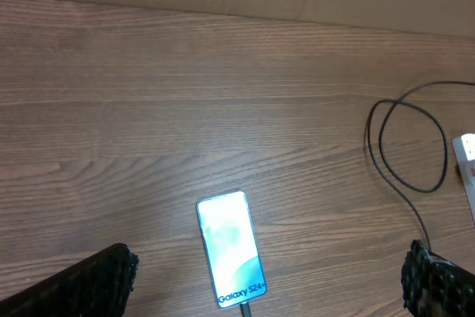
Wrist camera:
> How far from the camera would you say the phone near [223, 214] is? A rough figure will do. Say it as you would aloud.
four hundred thirty-four millimetres
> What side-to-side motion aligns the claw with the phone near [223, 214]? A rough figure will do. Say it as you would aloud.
left: seventy-four millimetres
